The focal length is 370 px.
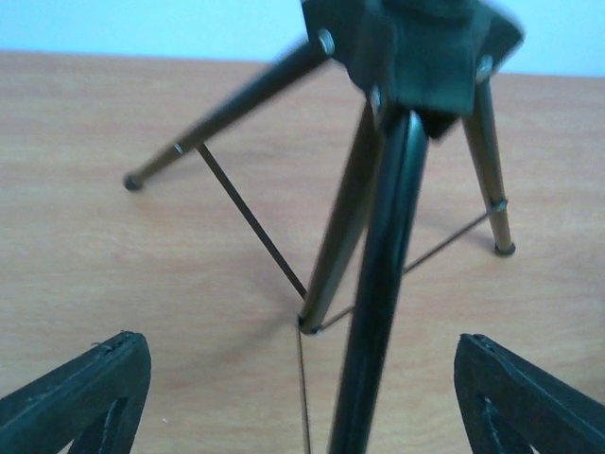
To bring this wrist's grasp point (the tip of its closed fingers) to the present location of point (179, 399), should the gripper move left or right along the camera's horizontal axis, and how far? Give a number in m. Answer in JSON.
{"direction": "left", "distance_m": 0.087}

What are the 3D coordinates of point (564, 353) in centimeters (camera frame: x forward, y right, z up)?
(31.8, 23.1, -11.2)

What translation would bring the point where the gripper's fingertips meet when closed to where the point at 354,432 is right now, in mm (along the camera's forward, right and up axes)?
(23, 17, -33)

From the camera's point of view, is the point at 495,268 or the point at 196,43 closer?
the point at 495,268

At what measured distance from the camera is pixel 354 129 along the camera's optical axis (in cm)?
46.6

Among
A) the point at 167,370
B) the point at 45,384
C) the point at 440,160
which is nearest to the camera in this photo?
the point at 45,384

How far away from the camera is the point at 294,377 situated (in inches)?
11.05

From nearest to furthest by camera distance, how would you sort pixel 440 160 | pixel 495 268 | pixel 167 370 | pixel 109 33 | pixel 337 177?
pixel 167 370
pixel 495 268
pixel 337 177
pixel 440 160
pixel 109 33

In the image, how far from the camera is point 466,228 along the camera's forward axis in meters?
0.386

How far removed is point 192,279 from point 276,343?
0.091 meters

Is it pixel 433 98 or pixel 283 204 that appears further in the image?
pixel 283 204

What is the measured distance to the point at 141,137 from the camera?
0.415 metres

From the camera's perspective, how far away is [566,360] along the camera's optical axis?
1.032ft

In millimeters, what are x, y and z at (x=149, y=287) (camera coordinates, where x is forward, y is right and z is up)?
(311, -126, -53)

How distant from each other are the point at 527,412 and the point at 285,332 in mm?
247

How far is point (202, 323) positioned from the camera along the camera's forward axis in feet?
0.978

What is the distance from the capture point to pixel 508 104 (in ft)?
1.787

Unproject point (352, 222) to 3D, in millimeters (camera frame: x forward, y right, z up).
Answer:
(173, 25, 1)

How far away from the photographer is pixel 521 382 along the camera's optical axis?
6.7 centimetres

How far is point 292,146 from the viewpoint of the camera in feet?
1.424

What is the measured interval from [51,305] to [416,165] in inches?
12.18

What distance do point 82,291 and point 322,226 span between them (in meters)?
0.219

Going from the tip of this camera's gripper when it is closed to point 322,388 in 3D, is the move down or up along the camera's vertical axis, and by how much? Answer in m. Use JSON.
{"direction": "down", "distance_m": 0.090}

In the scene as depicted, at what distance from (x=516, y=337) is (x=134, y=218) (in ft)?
1.193

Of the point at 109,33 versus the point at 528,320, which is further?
the point at 109,33

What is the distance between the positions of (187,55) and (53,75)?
0.170 m

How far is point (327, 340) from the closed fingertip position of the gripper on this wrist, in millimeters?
216
